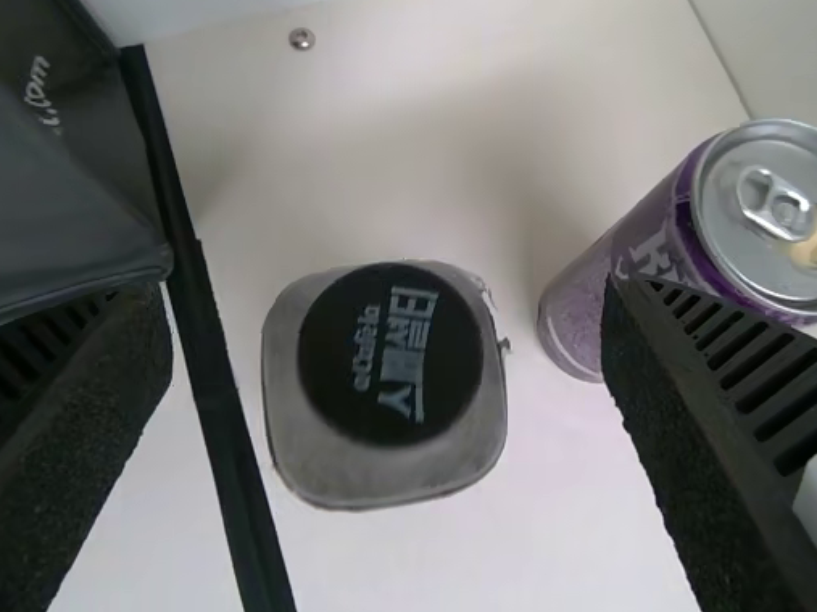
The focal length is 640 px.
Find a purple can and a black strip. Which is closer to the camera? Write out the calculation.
Purple can: at (769, 219), depth ≈ 16.2 cm
Black strip: at (260, 569), depth ≈ 26.2 cm
Compare the depths: 16.2 < 26.2
Closer: purple can
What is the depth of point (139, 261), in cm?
28.3
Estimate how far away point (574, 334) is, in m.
0.257
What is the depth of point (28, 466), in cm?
7.2
